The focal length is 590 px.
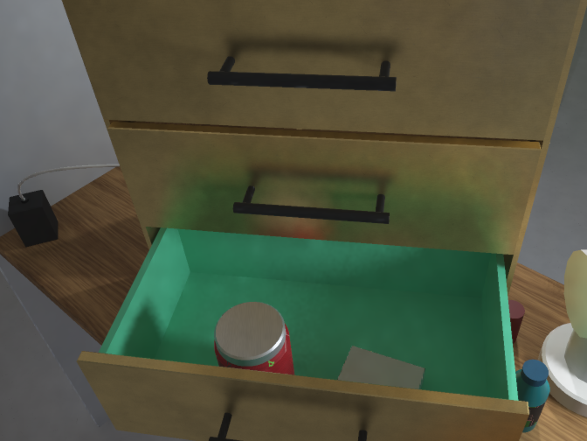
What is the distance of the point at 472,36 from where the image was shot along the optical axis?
0.449m

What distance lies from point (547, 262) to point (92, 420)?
57.22 inches

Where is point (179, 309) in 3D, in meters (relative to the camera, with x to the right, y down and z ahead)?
(-0.147, 0.115, 0.762)

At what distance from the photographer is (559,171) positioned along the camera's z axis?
220.2cm

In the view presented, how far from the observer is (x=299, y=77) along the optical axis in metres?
0.465

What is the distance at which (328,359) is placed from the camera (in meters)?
0.689

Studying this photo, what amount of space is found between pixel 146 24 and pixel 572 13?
13.22 inches

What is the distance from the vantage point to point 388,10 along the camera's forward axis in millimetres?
447

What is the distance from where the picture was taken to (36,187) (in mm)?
1134

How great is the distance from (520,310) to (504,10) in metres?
0.513

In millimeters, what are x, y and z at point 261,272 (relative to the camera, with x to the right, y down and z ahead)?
(-42, 69, 781)

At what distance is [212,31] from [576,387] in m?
0.642

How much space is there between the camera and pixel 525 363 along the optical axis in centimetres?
70.9

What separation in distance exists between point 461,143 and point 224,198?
9.76 inches

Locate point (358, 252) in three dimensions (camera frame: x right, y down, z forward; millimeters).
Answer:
(80, 39, 721)

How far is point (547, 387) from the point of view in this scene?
0.710 metres

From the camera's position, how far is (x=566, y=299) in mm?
739

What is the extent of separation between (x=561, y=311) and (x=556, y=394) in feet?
0.523
